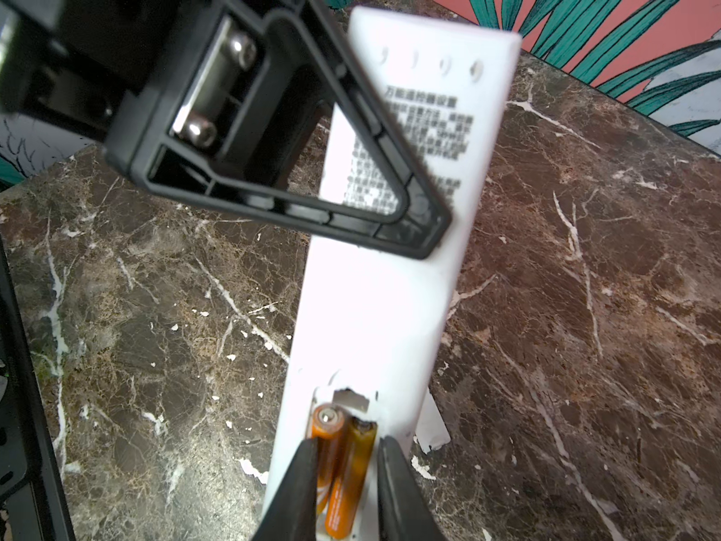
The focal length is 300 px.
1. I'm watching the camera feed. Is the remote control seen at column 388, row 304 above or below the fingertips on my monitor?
above
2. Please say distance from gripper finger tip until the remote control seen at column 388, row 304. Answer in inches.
1.8 inches
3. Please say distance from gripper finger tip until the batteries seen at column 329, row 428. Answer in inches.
0.3 inches
